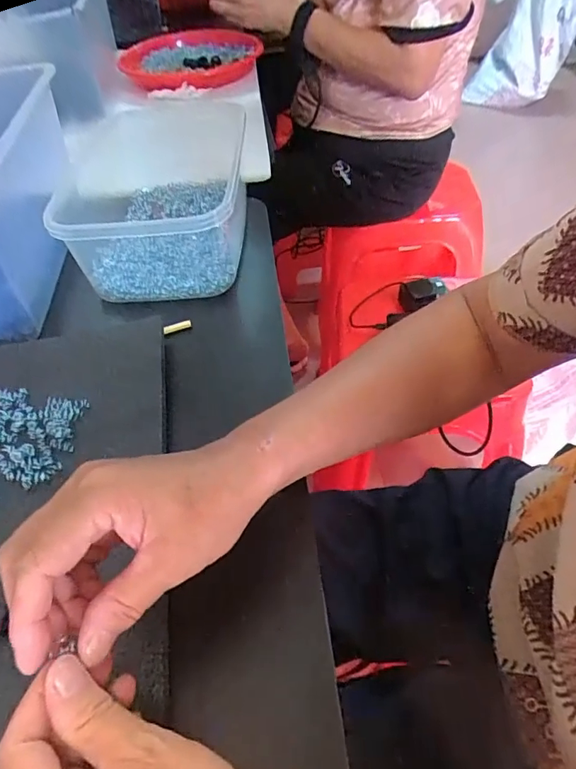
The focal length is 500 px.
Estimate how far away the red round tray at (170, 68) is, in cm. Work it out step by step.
Endpoints: (117, 61), (261, 54)
True size: about 24.8 cm
Apparent size = sqrt((261 - 117)^2 + (61 - 54)^2) = 144 px
Depth = focal length * true size / apparent size = 500 * 24.8 / 144 = 86.1 cm
